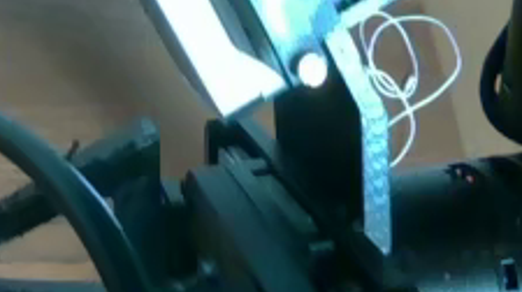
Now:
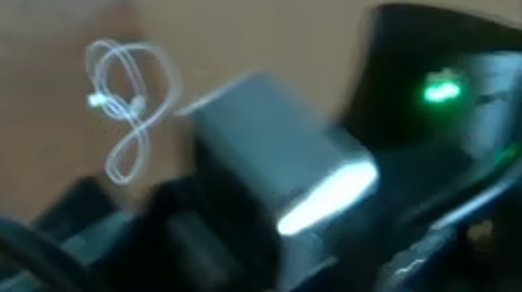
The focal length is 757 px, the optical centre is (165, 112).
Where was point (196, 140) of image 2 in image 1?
moved
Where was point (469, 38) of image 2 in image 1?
moved
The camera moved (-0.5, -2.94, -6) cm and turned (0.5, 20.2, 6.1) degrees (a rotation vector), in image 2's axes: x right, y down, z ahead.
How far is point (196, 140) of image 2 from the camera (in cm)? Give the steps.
Match in image 1: it moved, so can't triangulate
Estimated depth ≈ 19.4 cm
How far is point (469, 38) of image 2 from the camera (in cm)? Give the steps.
Match in image 1: it moved, so can't triangulate
Estimated depth ≈ 25.2 cm
